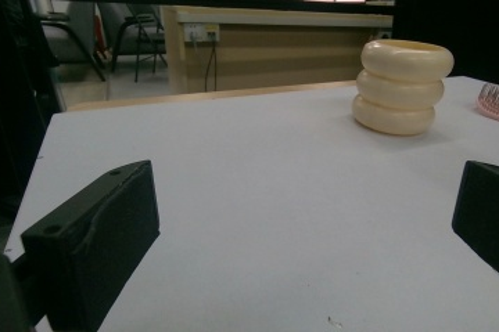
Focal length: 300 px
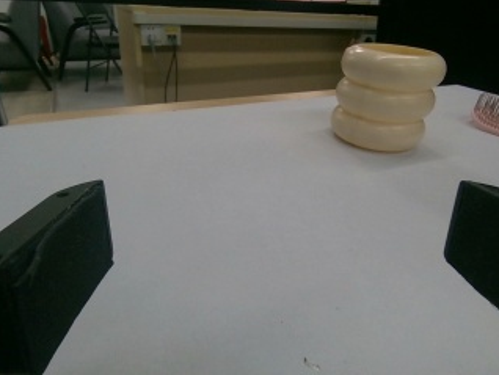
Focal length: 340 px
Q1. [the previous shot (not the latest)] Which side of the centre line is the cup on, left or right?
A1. Right.

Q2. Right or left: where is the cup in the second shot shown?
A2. Right.

